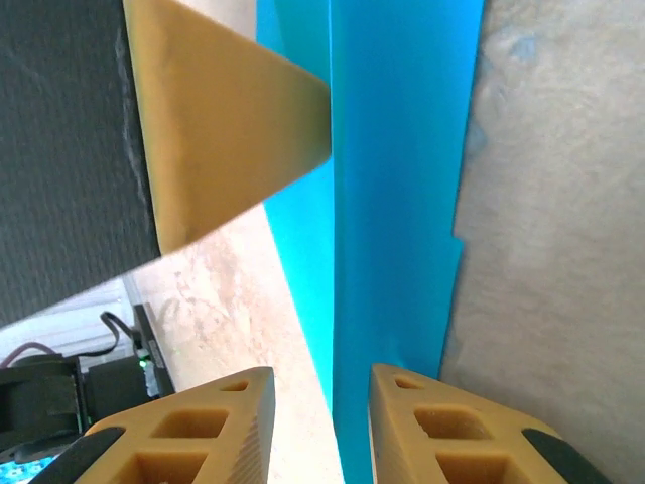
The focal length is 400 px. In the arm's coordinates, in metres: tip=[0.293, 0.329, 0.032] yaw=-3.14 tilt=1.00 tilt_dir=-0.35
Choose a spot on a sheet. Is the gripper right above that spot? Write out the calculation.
Sheet: at (398, 182)
Where the gripper would land: (368, 366)
Offset right in the picture ≈ 0.007 m
Offset up in the picture ≈ 0.047 m
Picture right, in the arm's axes = (cos(yaw), sin(yaw)) = (cos(-3.14), sin(-3.14)) = (-1.000, -0.002)
Picture up, in the arm's axes = (-sin(yaw), cos(yaw)) = (0.002, -1.000)
Move = offset right · picture right + offset up · picture up = 0.007 · (-1.000, -0.002) + 0.047 · (0.002, -1.000) = (-0.007, -0.047) m
Target = tip + move = (0.293, 0.329) + (-0.007, -0.047) = (0.286, 0.282) m
Length of the move = √((-0.007)² + (-0.047)²) = 0.048 m
Lined up (within 0.02 m)? 0.048 ≥ 0.02, so no
